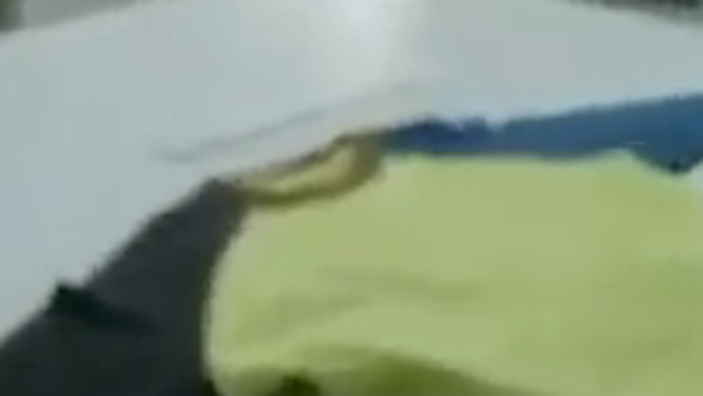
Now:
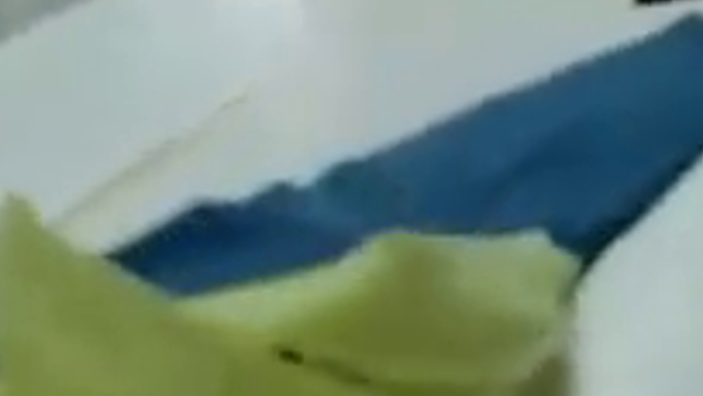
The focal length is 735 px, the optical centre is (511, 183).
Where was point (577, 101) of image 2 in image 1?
[651, 117]
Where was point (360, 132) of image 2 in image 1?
[520, 107]
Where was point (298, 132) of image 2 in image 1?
[480, 99]
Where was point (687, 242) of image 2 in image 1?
[699, 184]
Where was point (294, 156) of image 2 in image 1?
[481, 110]
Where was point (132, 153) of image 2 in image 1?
[363, 88]
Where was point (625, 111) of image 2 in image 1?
[678, 127]
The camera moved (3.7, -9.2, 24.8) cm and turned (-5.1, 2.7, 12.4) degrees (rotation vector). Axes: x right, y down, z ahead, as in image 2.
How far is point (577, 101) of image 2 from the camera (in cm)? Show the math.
Same point in image 1: (651, 117)
Lens distortion: small
Without the rotation = (651, 117) rotated by (5.1, -2.7, -12.4) degrees = (593, 26)
Shift in y = 26 − 101 = -75 px
Pixels from centre = 26 − 183 = -157 px
Depth = (focal length × move down − pixels from centre × move ahead) / shift = (735 × (-9.2) − (-157) × 24.8) / (-75) = (-6762 − (-3893.6)) / (-75) = -2868.4 / (-75) = 38.2 cm
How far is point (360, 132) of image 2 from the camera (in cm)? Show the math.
Same point in image 1: (520, 107)
Lens distortion: small
Without the rotation = (520, 107) rotated by (5.1, -2.7, -12.4) degrees = (462, 44)
Shift in x = 462 − 360 = 102 px
Pixels from centre = 462 − 511 = -49 px
Depth = (focal length × move right − pixels from centre × move ahead) / shift = (735 × 3.7 − (-49) × 24.8) / 102 = (2719.5 − (-1215.2)) / 102 = 3934.7 / 102 = 38.6 cm
